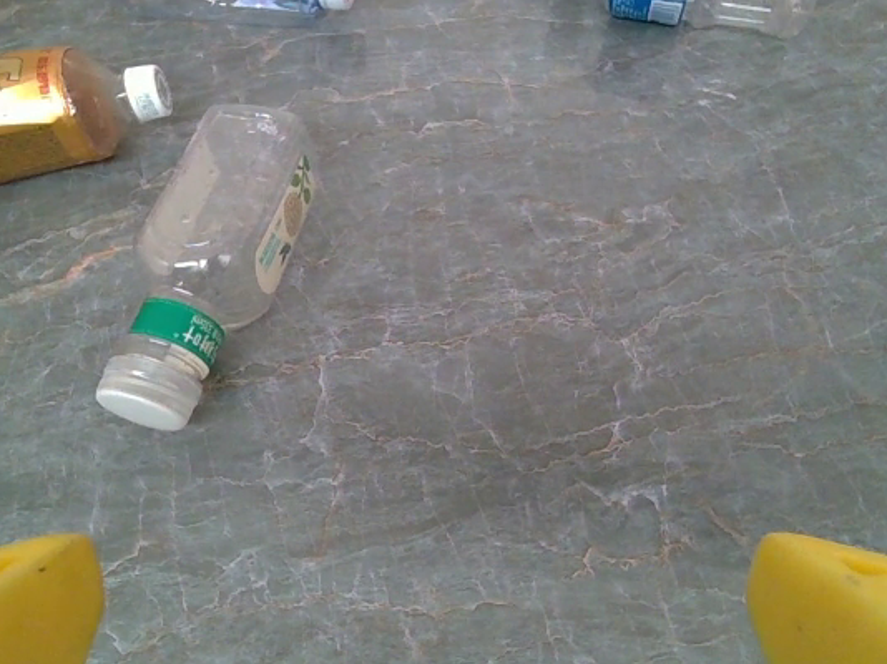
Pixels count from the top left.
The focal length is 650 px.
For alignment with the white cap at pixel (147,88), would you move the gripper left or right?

It's left for the white cap at pixel (147,88).

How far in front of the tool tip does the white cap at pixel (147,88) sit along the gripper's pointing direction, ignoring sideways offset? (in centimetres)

It's 32.1 cm.

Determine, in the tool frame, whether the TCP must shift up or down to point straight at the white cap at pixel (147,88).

You'd move up.

